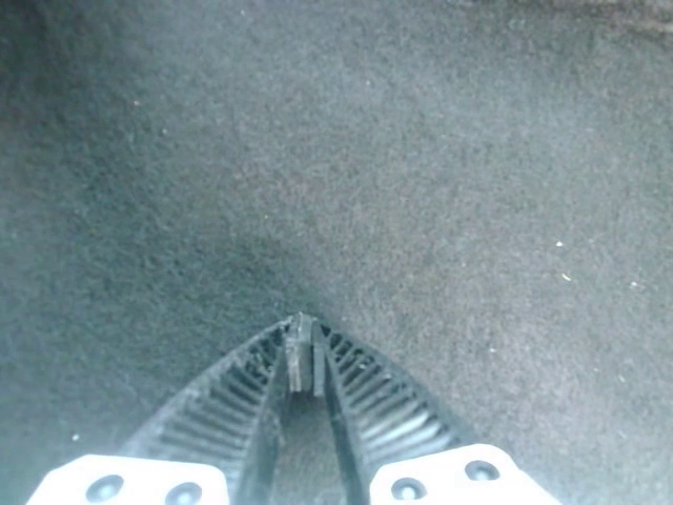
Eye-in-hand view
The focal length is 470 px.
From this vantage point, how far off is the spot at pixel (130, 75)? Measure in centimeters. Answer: 12.6 centimeters
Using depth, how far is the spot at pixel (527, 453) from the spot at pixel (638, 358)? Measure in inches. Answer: 1.6 inches
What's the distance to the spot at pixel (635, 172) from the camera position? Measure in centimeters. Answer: 13.7 centimeters
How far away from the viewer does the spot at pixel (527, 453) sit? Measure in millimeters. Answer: 135 millimeters
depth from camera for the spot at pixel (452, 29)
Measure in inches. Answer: 4.6 inches
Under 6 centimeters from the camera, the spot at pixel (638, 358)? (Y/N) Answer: N
